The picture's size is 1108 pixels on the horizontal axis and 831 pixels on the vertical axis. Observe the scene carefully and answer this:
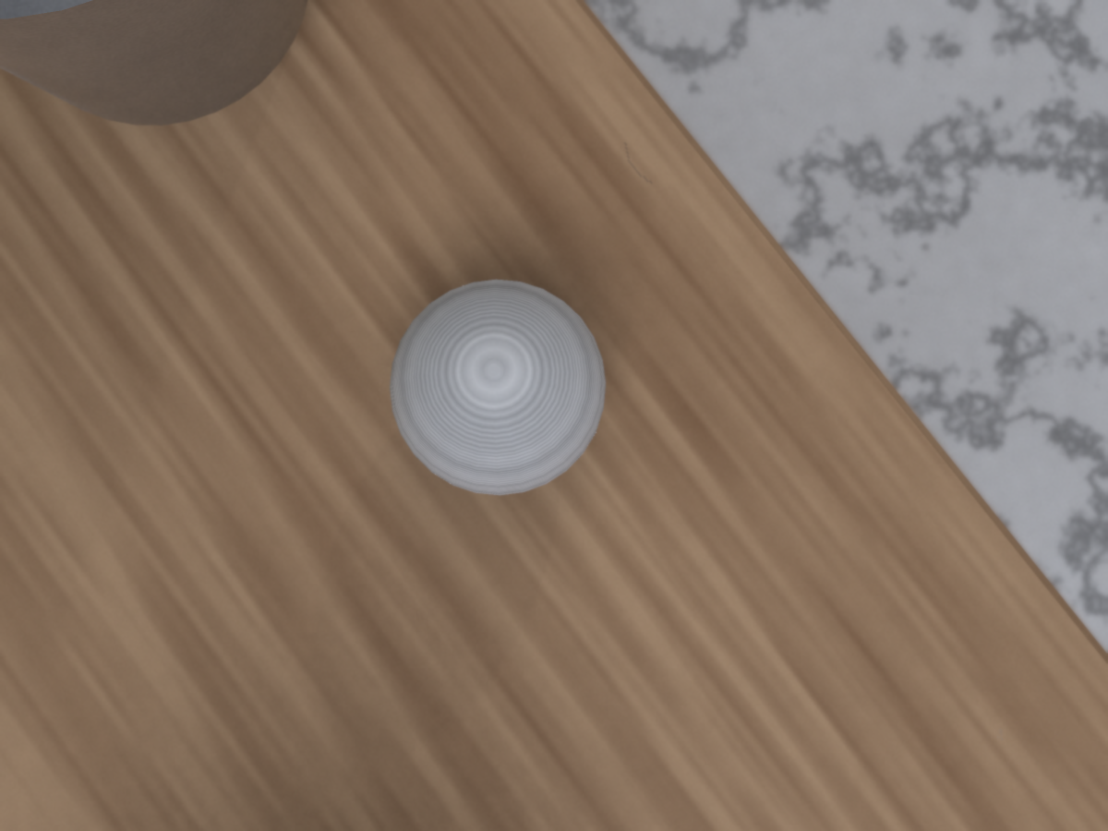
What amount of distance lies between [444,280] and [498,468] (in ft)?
0.174

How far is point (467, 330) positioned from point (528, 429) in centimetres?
2.0

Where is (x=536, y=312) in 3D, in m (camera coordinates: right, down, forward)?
(-0.003, -0.018, 0.264)

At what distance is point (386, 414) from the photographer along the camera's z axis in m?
0.296

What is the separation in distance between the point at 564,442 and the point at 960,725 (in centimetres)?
9.7

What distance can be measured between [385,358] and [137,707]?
8.3 centimetres

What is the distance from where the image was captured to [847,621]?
291mm

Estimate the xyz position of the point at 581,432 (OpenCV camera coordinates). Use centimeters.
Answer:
(0.5, 0.3, 26.7)

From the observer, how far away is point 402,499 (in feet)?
0.965

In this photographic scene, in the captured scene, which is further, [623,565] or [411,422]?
[623,565]

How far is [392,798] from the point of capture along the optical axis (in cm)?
28.7

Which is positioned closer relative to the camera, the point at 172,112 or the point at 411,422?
the point at 411,422

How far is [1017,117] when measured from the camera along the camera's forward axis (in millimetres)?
1173

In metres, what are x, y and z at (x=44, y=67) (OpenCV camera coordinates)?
(-0.085, -0.058, 0.249)

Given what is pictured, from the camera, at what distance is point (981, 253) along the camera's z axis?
115.9cm

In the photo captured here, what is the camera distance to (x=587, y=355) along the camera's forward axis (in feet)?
0.875

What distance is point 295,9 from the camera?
0.293 meters

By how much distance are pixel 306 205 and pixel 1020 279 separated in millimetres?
950

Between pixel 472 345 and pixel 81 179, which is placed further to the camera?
pixel 81 179

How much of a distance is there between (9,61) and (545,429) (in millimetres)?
108

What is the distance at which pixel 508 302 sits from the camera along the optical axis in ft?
0.865
